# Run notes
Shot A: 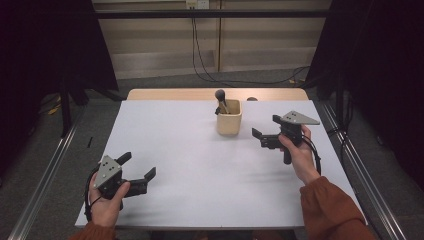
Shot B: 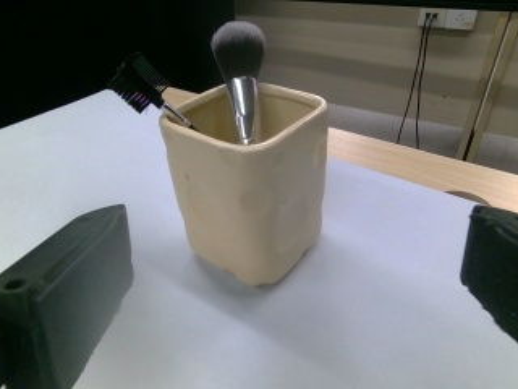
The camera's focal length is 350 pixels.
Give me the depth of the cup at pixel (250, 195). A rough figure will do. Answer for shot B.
About 183 mm.
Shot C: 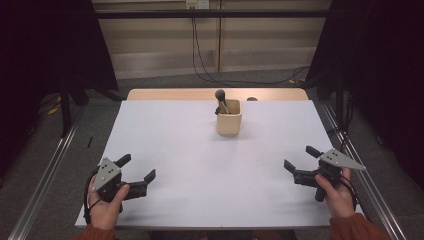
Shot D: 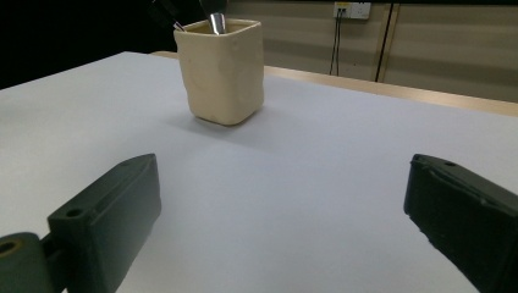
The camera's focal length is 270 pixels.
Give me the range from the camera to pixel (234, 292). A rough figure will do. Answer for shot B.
About 235 mm.
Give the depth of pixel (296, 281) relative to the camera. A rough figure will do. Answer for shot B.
About 239 mm.
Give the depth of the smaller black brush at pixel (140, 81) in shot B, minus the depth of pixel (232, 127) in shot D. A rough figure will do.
-133 mm.
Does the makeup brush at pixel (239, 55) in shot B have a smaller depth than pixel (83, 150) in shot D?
Yep.
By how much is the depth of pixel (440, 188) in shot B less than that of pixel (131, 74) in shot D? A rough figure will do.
160 mm.
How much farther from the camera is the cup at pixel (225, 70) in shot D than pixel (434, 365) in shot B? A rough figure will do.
94 mm.
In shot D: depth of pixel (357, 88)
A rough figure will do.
About 458 mm.
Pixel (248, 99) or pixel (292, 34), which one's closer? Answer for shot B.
Pixel (248, 99).
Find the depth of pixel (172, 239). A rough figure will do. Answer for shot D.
About 197 mm.
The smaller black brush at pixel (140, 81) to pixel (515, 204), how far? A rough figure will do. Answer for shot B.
About 333 mm.
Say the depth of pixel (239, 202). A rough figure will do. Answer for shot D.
About 224 mm.
